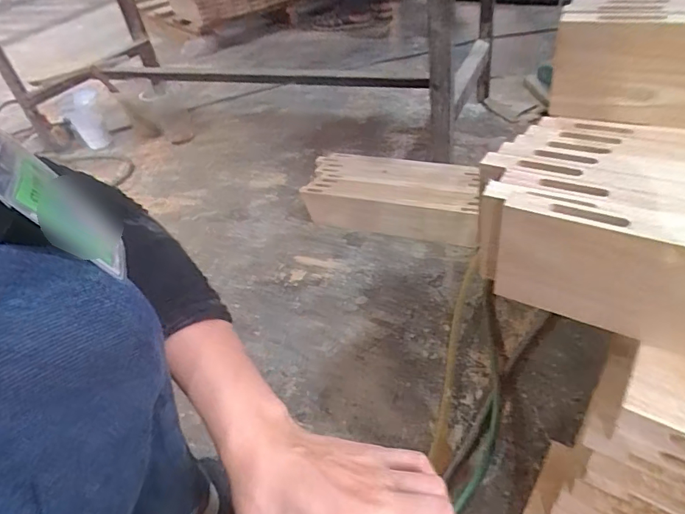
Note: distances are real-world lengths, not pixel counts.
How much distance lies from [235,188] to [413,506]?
98.2cm

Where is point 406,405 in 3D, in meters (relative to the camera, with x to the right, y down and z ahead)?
(0.088, 0.203, 0.629)

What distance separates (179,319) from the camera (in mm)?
331

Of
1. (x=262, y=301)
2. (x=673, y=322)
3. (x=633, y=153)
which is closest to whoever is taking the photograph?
(x=673, y=322)

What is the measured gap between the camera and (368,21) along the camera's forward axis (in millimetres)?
2134

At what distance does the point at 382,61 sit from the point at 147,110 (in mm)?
871

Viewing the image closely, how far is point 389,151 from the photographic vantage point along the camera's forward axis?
123.9 centimetres

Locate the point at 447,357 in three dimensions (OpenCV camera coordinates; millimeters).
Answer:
(156, 148, 674)

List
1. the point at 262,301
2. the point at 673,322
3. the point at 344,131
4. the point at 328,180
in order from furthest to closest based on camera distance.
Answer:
the point at 344,131 > the point at 328,180 > the point at 262,301 > the point at 673,322

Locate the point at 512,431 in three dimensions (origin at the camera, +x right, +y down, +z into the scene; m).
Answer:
(0.216, 0.221, 0.571)

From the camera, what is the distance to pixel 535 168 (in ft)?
1.06

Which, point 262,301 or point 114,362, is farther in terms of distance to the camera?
point 262,301

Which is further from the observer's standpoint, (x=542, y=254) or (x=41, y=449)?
(x=542, y=254)

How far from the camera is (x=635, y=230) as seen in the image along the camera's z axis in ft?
0.82

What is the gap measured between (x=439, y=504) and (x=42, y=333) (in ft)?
0.75

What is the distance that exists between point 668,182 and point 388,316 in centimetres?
50.5

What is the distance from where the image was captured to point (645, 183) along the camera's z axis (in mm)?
293

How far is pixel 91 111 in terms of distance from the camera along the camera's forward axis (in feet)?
4.84

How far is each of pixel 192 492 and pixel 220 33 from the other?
85.87 inches

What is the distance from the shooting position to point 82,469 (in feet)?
0.73

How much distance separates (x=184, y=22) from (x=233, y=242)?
1.78 metres

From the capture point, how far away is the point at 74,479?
0.22 metres

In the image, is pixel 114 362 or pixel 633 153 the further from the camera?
pixel 633 153
